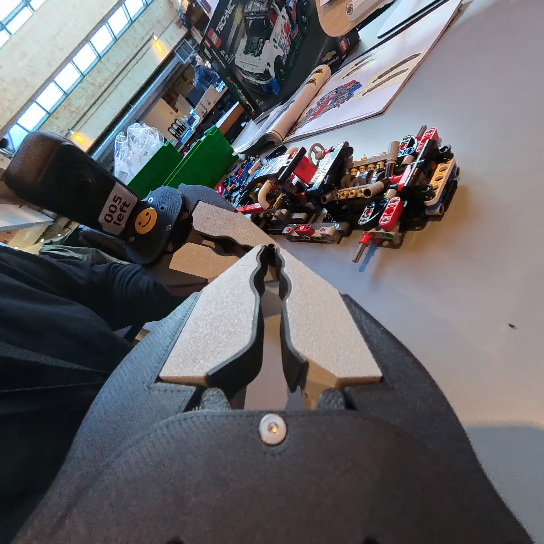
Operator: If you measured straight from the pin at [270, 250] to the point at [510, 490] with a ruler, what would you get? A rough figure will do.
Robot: The distance is about 14 cm.
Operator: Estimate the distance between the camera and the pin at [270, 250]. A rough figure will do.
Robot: It's roughly 14 cm from the lens.
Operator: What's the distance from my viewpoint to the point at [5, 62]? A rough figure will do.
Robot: I'd estimate 342 cm.
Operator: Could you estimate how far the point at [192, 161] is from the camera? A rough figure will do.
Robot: Roughly 64 cm from the viewpoint.
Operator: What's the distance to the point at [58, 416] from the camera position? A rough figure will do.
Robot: Depth: 19 cm.
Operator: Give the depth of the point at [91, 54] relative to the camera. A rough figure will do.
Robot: Somewhere near 498 cm.
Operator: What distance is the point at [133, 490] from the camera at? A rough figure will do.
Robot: Estimated at 4 cm.
